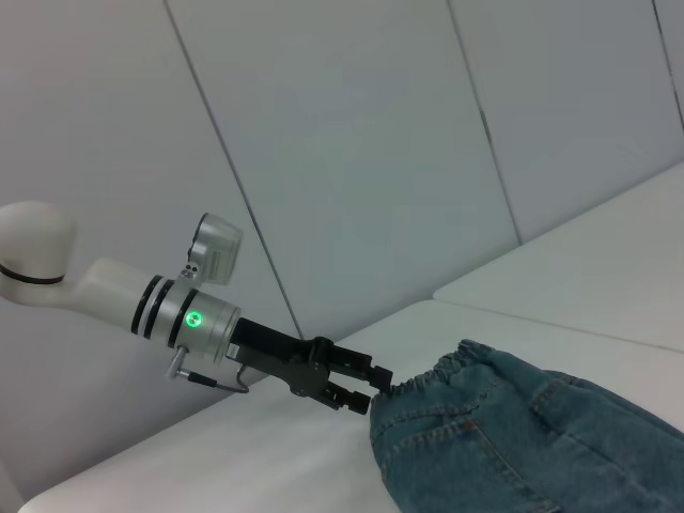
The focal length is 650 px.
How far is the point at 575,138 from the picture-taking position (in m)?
1.009

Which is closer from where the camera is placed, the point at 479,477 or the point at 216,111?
the point at 479,477

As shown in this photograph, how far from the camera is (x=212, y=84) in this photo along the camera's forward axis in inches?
31.52

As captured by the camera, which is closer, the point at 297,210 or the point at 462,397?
the point at 462,397

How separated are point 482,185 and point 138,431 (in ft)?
1.932

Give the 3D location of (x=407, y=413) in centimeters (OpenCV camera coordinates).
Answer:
(5.0, 13.2, 55.0)

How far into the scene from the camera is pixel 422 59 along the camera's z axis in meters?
0.897

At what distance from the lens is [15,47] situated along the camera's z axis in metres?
0.715

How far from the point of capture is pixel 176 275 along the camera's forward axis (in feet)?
2.693

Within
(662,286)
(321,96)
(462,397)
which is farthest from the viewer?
(321,96)

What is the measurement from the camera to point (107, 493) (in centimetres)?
70.2

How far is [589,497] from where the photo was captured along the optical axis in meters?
0.399

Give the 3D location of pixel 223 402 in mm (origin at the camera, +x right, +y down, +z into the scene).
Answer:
(-162, 188, 844)

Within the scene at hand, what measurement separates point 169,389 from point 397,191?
0.408m

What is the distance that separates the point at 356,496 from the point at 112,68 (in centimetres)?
54.8

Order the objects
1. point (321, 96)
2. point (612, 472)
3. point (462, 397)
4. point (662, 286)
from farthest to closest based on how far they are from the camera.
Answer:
point (321, 96)
point (662, 286)
point (462, 397)
point (612, 472)

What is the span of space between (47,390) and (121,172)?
0.910 feet

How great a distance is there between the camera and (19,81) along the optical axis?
2.367 feet

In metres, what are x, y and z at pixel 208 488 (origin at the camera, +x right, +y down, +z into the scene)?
(-0.135, 0.223, 0.630)

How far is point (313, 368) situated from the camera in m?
0.564

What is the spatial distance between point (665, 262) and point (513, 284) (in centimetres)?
18.7

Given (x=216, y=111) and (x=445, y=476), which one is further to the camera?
(x=216, y=111)

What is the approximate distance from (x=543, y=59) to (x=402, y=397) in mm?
615
